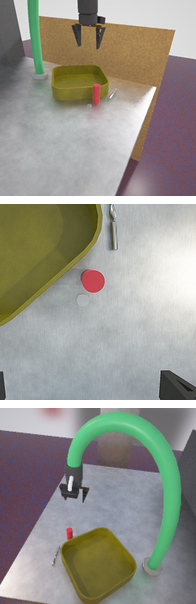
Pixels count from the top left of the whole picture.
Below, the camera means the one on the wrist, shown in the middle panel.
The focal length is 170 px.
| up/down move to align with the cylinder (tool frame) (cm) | 3.4 up |
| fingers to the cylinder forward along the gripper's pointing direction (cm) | 16.4 |
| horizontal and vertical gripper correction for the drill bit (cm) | 5.6 to the right, 12.7 up |
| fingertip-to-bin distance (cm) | 29.1 |
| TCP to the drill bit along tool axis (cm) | 24.1 |
